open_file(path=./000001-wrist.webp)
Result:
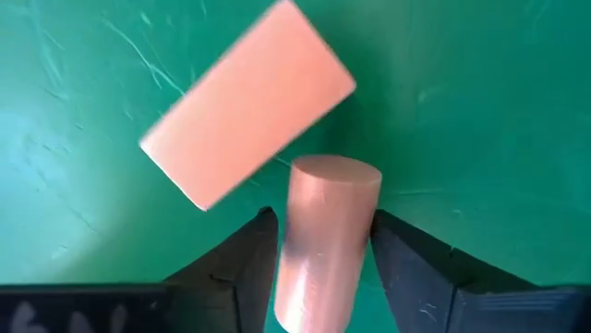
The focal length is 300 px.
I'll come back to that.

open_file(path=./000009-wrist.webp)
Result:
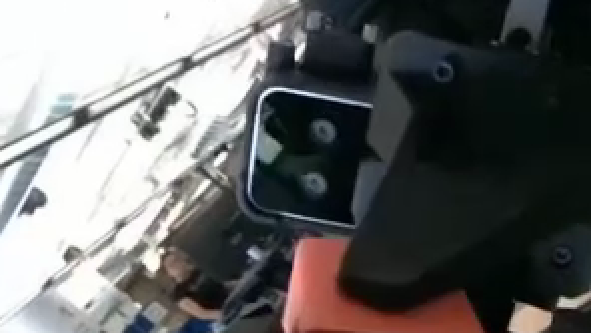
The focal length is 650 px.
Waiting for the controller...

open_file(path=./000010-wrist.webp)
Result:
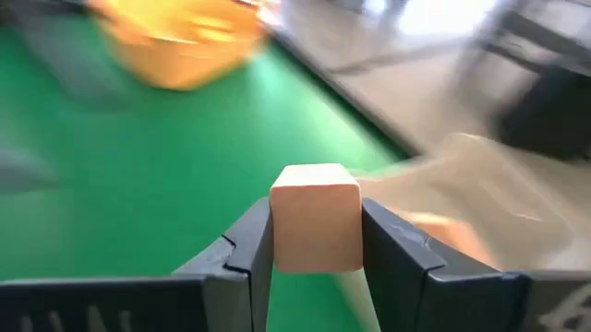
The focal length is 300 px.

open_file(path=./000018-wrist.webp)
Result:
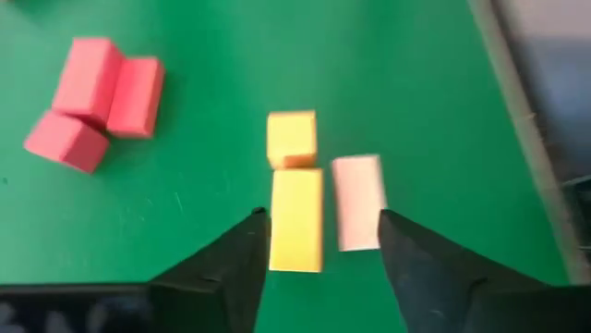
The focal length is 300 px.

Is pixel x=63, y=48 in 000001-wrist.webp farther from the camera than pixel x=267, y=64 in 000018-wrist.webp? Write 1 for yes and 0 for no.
0
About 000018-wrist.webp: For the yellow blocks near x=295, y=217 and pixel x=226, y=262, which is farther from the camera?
The yellow blocks near x=295, y=217
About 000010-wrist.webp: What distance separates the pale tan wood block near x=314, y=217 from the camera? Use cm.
9.5 cm
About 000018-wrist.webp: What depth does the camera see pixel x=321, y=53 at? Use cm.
24.2 cm
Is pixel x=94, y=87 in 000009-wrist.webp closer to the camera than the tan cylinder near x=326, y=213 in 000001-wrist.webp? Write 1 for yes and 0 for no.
0
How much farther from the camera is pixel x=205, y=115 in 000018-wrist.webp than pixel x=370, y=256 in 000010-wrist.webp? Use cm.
13.9 cm
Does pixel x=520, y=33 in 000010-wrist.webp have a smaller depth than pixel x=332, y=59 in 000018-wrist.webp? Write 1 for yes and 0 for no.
0
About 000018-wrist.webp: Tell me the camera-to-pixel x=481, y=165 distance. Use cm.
20.9 cm
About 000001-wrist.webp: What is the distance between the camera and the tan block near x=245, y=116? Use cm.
7.4 cm
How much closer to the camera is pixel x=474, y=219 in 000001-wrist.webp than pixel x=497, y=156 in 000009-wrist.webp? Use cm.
3.0 cm
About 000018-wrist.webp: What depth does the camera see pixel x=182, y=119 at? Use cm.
22.7 cm
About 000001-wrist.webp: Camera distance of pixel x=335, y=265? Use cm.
9.1 cm
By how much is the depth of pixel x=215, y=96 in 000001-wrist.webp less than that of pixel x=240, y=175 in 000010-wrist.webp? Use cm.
24.4 cm
